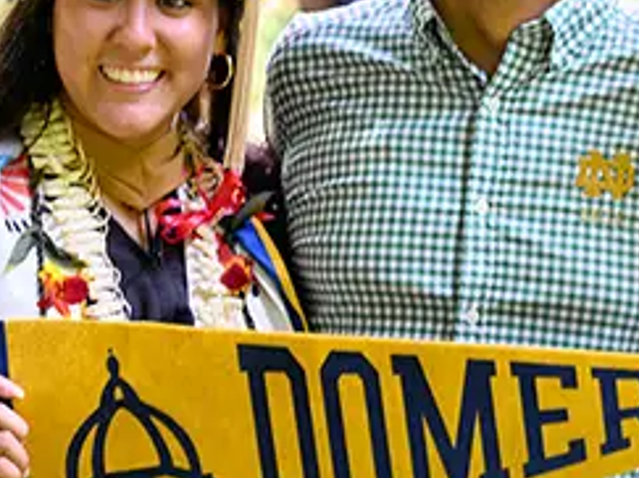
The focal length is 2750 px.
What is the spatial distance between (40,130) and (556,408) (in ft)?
2.92

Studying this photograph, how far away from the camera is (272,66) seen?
441cm

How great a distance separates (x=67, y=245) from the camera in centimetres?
390

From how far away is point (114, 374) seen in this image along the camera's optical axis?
3.78 m

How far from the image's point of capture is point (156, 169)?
407 centimetres

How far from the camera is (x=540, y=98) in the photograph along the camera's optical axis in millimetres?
4146

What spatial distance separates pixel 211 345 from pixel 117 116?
15.3 inches

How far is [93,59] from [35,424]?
1.80 ft

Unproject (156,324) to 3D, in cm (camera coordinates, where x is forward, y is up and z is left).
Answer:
(381, -12, 23)

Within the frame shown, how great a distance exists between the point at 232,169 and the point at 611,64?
1.95 ft

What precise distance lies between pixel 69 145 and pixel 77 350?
0.39 m

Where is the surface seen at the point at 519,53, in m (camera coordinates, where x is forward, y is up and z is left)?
(4.15, 0.28, -0.30)

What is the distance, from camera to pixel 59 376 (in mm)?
3767

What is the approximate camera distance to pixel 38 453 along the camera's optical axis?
3.79 meters

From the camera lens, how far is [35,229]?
12.8ft

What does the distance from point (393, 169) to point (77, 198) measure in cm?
51

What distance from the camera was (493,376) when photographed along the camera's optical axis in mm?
3733

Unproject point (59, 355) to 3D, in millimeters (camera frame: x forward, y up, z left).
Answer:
(3759, -159, 355)
